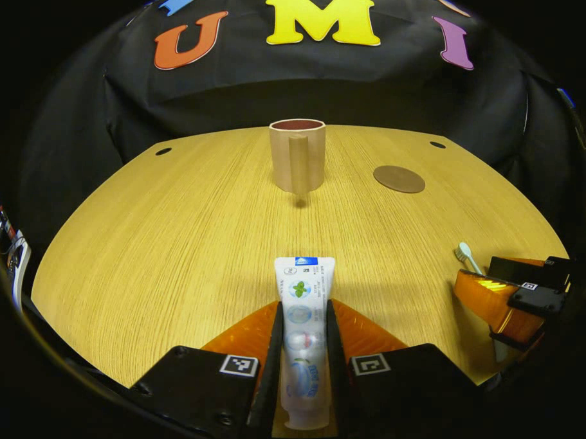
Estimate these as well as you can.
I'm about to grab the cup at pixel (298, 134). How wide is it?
Approximately 6.9 centimetres.

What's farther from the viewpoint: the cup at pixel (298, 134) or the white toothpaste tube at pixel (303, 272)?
It's the cup.

